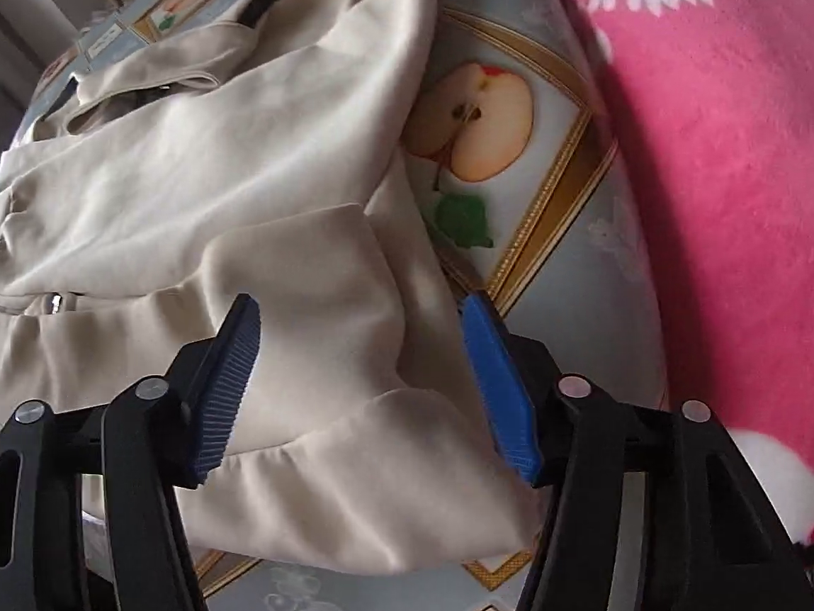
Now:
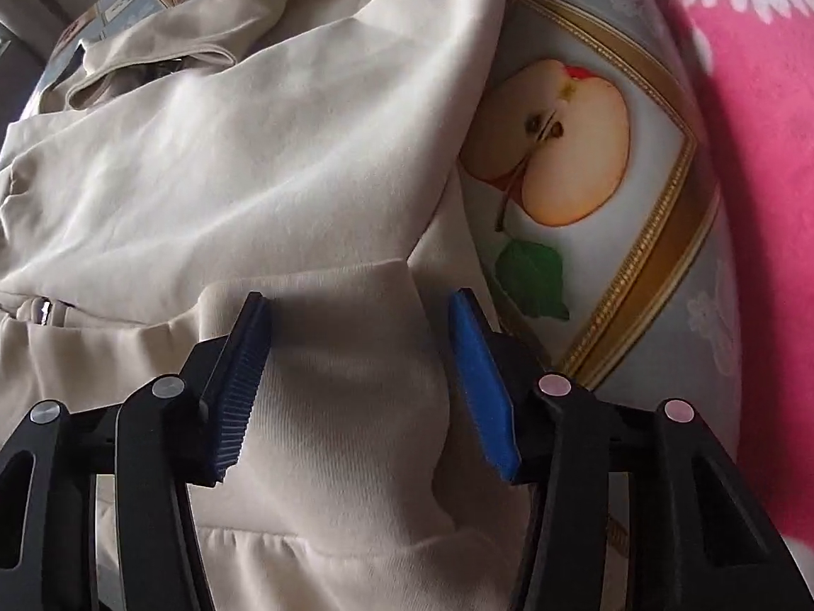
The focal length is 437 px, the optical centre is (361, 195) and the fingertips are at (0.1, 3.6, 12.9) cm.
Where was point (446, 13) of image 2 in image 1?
[388, 36]
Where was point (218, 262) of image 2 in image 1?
[218, 233]
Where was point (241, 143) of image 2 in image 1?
[231, 146]
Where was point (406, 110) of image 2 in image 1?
[359, 110]
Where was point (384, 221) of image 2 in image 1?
[346, 186]
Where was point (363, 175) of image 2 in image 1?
[329, 157]
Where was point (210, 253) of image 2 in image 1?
[210, 228]
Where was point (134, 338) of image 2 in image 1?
[149, 304]
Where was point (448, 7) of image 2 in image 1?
[390, 31]
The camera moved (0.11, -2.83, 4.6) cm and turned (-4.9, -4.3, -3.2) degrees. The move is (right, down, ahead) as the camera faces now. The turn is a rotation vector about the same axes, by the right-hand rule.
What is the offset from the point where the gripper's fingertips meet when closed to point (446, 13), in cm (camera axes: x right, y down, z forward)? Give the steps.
In image 1: (388, 36)
Lens distortion: too large to triangulate
Depth: about 17.4 cm
Right of the camera: about 3.7 cm
Down from the camera: about -7.9 cm
Offset = (right, down, depth) - fingertips = (3.7, -7.9, 17.4) - (0.1, 3.6, 12.9) = (3.6, -11.5, 4.5) cm
If I closed now, would that point be between the fingertips? no
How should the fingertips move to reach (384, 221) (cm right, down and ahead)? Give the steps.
In image 1: (346, 186)
Lens distortion: small
Without the rotation = (346, 186) rotated by (4.9, 4.3, 3.2) degrees = (380, 149)
Shift in y = 149 - 221 = -72 px
Pixels from centre = 149 - 195 = -46 px
Depth = (focal length * move down - pixels from centre * move ahead) / shift = (437 * (-2.83) - (-46) * 4.6) / (-72) = (-1236.71 - (-211.6)) / (-72) = -1025.11 / (-72) = 14.2 cm
Right of the camera = (x - centre x) * depth / focal length = (384 - 361) * 14.2 / 437 = 0.7 cm
Down from the camera = (y - centre y) * depth / focal length = (221 - 195) * 14.2 / 437 = 0.8 cm
Offset = (right, down, depth) - fingertips = (0.7, 0.8, 14.2) - (0.1, 3.6, 12.9) = (0.6, -2.8, 1.3) cm
If I closed now, would that point be between the fingertips? no
